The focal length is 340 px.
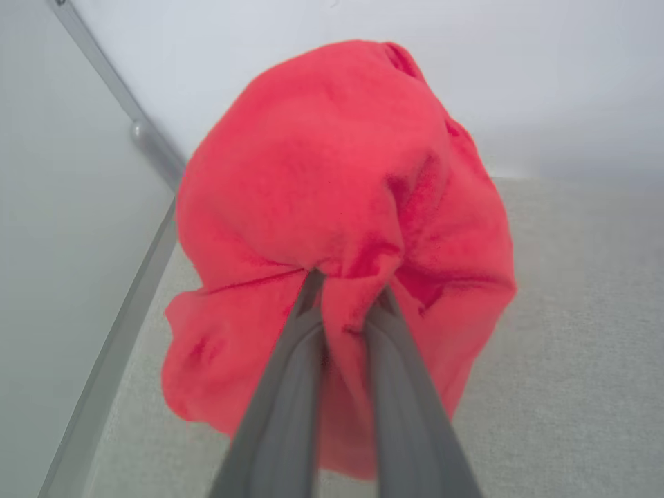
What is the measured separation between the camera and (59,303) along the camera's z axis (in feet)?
1.583

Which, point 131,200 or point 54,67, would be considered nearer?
point 54,67

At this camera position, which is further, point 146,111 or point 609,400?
point 146,111

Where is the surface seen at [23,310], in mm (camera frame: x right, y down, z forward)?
(-376, 76, 433)

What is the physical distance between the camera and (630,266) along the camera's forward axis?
0.914ft

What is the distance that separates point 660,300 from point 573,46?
0.950ft

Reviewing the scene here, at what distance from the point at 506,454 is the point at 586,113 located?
0.433 m

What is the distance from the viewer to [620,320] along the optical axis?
0.254m

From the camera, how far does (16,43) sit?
1.234 feet

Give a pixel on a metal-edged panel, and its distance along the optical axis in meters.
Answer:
(131,108), 0.563 meters

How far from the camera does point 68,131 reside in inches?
18.12

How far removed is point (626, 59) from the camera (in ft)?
1.127

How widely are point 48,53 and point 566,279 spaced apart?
623 mm

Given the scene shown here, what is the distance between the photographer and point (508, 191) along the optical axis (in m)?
0.346

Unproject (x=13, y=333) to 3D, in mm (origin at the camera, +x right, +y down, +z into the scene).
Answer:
(-378, 101, 421)

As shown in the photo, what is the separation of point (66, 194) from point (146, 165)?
6.52 inches

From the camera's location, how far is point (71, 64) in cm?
44.8

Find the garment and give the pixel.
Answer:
[335, 173]

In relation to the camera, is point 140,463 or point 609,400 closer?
point 609,400
